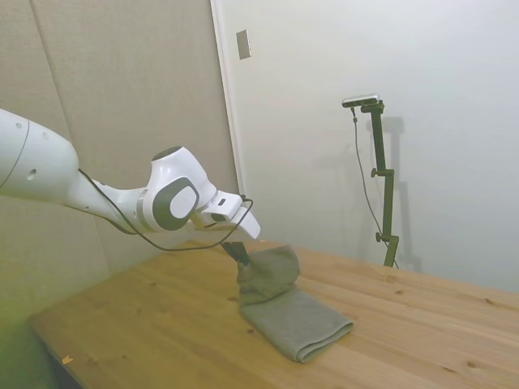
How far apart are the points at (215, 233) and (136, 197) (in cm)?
21.1
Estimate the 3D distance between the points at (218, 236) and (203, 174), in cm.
16.4
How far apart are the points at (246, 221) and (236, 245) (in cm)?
10.7
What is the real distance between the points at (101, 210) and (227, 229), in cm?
26.1
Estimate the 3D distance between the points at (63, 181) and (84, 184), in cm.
13.0
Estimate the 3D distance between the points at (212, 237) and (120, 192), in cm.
23.7
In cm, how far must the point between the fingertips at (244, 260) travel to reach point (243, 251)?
3.4
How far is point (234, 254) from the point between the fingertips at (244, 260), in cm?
3.7
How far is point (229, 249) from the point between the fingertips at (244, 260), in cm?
5.8
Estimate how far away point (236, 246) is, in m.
0.770
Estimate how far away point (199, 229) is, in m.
0.774
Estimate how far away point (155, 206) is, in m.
0.577
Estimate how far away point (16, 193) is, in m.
0.423
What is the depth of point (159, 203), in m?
0.579
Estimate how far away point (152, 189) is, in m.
0.600
